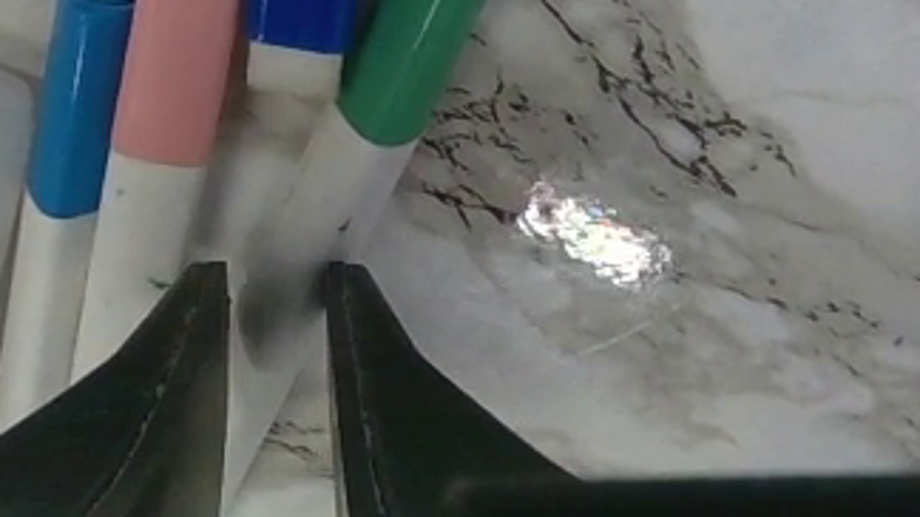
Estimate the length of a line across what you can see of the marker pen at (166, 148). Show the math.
Real span ≈ 1.2 cm
Edges: (113, 138), (208, 156)
Span in the image = sqrt((208 - 113)^2 + (156 - 138)^2) = 97 px
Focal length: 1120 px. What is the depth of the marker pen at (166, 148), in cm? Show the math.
Distance from the camera = focal length * real span / span in the image = 1120 * 1.2 / 97 = 13.9 cm
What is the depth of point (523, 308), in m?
0.159
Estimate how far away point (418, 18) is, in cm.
13.0
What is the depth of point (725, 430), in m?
0.164
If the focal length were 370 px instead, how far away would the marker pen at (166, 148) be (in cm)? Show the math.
Distance from the camera = focal length * real span / span in the image = 370 * 1.2 / 97 = 4.6 cm
